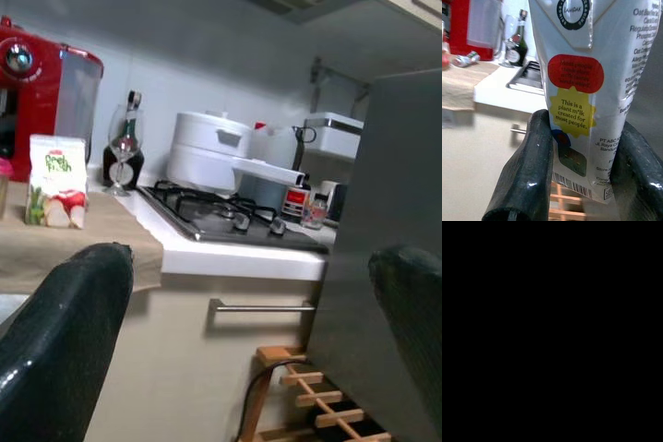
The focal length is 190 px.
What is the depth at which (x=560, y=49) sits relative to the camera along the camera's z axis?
0.062 metres

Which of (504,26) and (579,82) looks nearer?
(579,82)

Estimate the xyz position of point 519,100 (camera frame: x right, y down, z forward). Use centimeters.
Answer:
(-7.7, -2.4, 45.1)

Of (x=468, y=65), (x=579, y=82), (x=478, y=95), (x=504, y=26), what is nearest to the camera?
(x=579, y=82)

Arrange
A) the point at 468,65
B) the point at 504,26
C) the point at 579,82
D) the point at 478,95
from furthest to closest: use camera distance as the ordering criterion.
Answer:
the point at 504,26
the point at 468,65
the point at 478,95
the point at 579,82

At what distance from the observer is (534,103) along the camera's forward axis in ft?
1.485

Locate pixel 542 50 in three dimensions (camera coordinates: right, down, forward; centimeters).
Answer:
(-0.4, -2.1, 6.6)

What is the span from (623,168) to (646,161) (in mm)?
10

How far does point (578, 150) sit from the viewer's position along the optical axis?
7.4 centimetres

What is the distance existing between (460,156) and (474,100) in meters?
0.174

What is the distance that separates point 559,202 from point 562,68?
394 millimetres

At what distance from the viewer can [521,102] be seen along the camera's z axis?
0.452 metres

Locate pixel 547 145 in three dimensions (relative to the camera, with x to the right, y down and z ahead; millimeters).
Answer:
(-2, 13, 68)

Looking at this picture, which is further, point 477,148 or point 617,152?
point 477,148

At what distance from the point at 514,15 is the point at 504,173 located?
38.22 inches

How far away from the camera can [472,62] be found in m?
0.638

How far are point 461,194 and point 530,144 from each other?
1.982 feet

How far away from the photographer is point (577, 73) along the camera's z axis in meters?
0.061

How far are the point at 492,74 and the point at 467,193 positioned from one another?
35.6 centimetres

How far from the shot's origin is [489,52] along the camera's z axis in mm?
795

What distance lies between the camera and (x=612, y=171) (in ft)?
0.252

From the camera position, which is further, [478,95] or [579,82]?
[478,95]

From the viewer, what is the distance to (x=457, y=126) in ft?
1.587
